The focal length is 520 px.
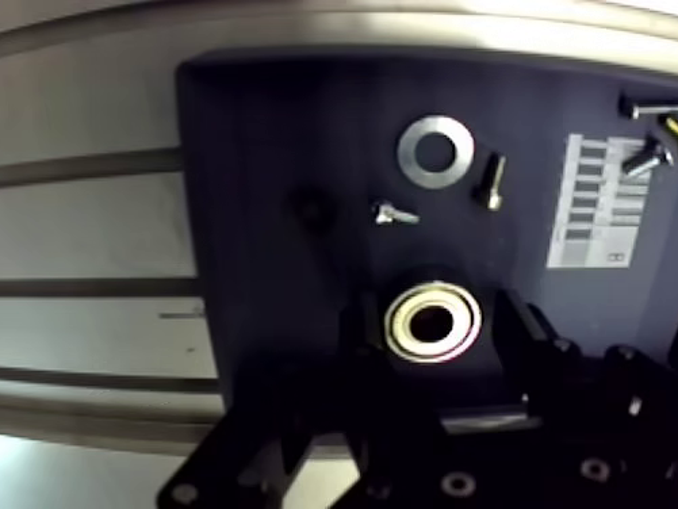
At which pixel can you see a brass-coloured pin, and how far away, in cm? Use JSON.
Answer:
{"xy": [494, 180], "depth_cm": 15.7}

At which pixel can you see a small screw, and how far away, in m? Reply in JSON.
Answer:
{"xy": [394, 214], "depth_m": 0.163}

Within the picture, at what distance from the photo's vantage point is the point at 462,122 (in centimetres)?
15.3

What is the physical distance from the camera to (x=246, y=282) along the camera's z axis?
17.6 cm

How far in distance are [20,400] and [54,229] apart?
0.368 ft

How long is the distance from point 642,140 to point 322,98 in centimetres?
10.9

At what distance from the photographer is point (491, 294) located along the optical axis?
183 millimetres

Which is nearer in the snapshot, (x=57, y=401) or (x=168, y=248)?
(x=168, y=248)

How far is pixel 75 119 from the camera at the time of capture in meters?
0.16

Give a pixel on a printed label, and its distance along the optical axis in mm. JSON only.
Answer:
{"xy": [602, 198], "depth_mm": 164}

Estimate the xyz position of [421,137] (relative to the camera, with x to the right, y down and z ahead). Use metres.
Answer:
(0.025, -0.036, 0.154)

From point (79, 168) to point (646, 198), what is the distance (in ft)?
0.68

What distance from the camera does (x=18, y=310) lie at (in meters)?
0.20

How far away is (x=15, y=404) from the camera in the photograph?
0.745 feet

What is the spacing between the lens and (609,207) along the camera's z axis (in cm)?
16.6

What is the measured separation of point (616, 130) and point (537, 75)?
35 millimetres

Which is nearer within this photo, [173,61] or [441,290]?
[173,61]

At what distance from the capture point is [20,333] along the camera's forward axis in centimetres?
20.3

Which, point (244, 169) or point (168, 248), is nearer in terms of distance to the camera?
point (244, 169)

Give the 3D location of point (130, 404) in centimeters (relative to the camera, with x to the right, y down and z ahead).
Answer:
(-9.8, 7.0, 22.2)

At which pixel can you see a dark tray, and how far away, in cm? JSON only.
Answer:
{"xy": [253, 176], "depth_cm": 16.2}

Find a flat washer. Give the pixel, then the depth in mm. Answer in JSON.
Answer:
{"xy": [437, 148], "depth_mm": 156}
